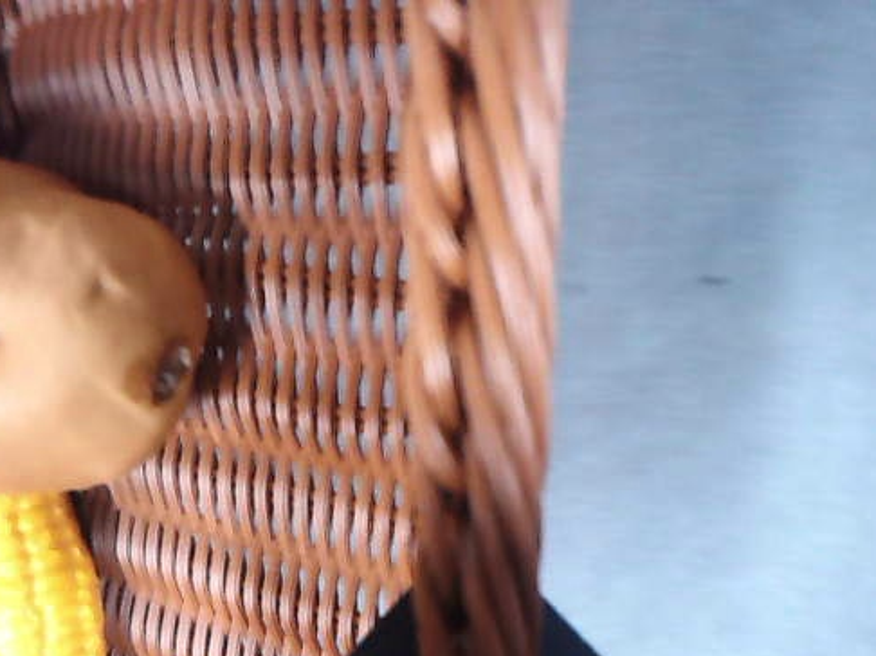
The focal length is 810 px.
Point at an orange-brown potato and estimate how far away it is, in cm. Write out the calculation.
Pixel: (53, 307)
Edge pixels: (48, 173), (48, 489)
Span in pixels = 489 − 173 = 316 px
True span ≈ 6.3 cm
Distance from the camera = focal length × true span ÷ span in pixels = 810 × 6.3 ÷ 316 = 16.1 cm
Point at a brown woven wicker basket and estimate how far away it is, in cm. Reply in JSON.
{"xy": [247, 121], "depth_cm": 17.0}
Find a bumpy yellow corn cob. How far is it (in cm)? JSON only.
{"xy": [4, 647], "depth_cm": 18.9}
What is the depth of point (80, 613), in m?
0.200
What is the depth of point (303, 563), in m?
0.179
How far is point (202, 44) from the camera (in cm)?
17.2
